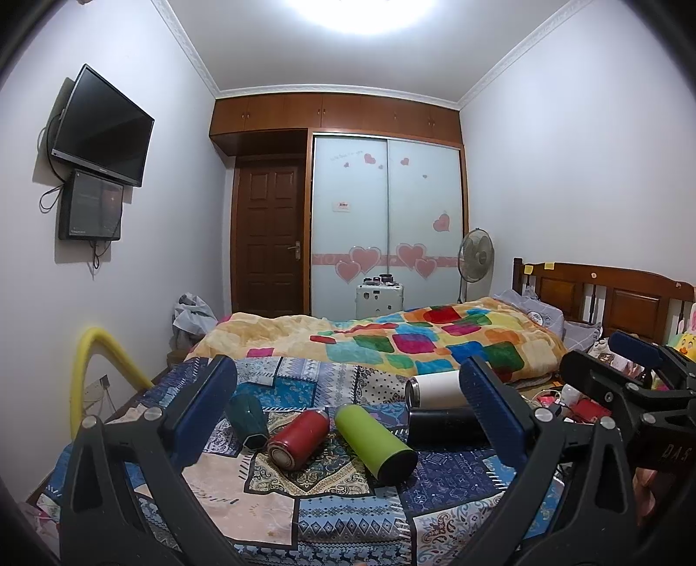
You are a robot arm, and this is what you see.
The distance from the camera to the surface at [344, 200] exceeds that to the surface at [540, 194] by 96cm.
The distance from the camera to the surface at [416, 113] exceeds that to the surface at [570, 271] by 111cm.
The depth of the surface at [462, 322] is 120cm.
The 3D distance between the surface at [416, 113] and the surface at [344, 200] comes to 120cm.
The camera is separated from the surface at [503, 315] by 117cm.
